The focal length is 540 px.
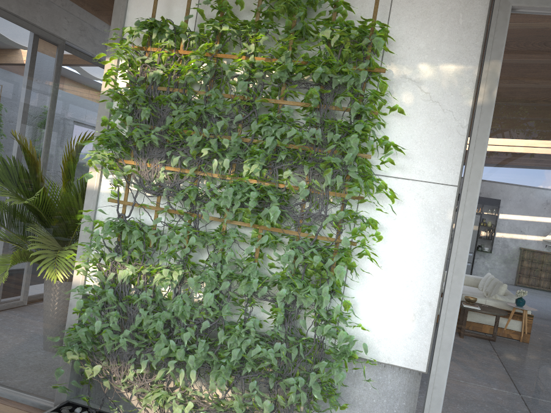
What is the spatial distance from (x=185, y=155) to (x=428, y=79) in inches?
51.6

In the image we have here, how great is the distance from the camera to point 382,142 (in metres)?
2.63

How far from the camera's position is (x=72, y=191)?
3.26 meters

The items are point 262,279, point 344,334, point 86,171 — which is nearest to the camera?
point 344,334

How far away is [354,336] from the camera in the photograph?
2.60 m

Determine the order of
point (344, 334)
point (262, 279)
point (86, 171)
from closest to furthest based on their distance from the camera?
point (344, 334), point (262, 279), point (86, 171)

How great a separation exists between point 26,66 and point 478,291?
9.63ft

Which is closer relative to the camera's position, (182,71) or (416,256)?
(416,256)

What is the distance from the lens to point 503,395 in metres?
2.62

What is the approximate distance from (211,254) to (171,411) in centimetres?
88

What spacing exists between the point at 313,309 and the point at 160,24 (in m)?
1.69

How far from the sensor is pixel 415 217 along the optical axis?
2.72 m

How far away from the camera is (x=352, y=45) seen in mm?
2616

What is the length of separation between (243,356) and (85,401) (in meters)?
0.95

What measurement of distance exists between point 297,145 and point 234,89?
60cm

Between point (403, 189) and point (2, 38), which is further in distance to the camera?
point (2, 38)

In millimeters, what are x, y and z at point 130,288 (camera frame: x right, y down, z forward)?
(-837, 477, 3118)

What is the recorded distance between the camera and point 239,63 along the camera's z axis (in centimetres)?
275

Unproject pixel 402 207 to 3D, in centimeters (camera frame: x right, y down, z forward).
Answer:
(64, 1, 274)

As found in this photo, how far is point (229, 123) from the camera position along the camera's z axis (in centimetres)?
299

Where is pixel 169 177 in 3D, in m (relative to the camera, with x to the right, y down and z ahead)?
(-0.58, -0.16, 2.95)

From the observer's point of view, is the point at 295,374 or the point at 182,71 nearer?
the point at 295,374

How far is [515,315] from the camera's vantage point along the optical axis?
261 centimetres
